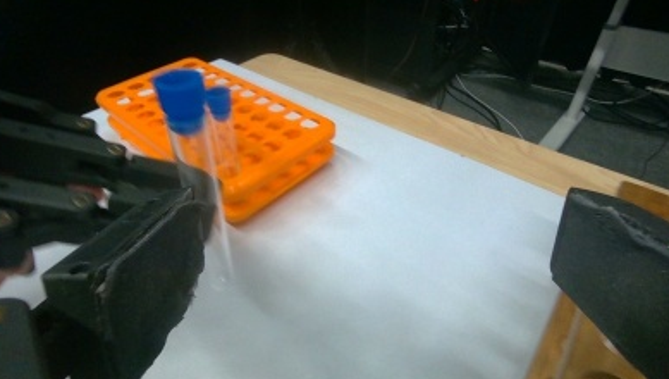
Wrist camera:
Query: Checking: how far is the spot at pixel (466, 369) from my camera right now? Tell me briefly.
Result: The spot at pixel (466, 369) sits 22.1 cm from the camera.
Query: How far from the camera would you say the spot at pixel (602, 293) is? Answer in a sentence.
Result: The photo places the spot at pixel (602, 293) at a depth of 7.7 cm.
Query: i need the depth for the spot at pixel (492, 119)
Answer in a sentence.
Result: The camera is separated from the spot at pixel (492, 119) by 156.0 cm.
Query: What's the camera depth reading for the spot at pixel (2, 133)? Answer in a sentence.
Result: The camera is separated from the spot at pixel (2, 133) by 14.7 cm.
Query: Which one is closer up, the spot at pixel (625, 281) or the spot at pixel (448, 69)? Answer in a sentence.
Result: Between the spot at pixel (625, 281) and the spot at pixel (448, 69), the one closer to the camera is the spot at pixel (625, 281).
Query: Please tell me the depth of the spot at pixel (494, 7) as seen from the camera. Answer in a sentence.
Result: Looking through the camera, the spot at pixel (494, 7) is about 177.5 cm away.
